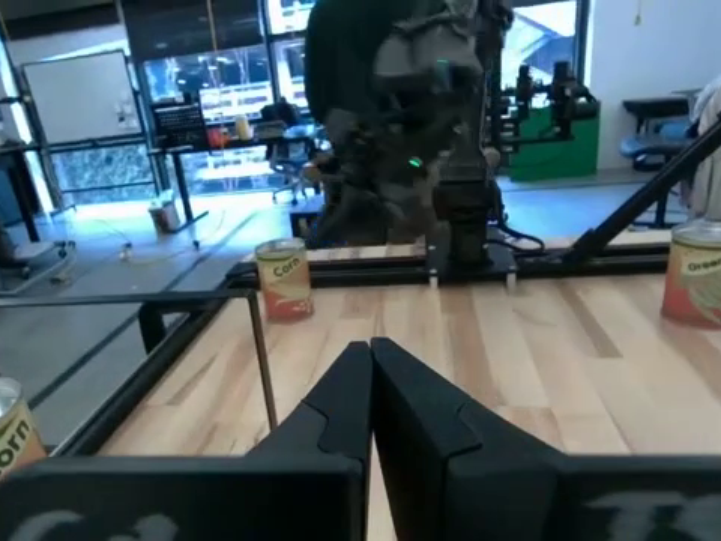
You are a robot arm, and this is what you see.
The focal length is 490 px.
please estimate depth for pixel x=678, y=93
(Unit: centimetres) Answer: The depth is 442.0cm.
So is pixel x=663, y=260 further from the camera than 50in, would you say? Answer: nope
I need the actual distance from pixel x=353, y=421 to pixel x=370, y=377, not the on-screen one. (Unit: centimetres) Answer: About 1.7cm.
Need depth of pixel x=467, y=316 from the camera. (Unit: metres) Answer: Close to 0.624m.
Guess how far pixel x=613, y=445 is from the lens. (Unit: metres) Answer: 0.395m, roughly.
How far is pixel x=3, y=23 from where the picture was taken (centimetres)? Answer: 412.2cm.
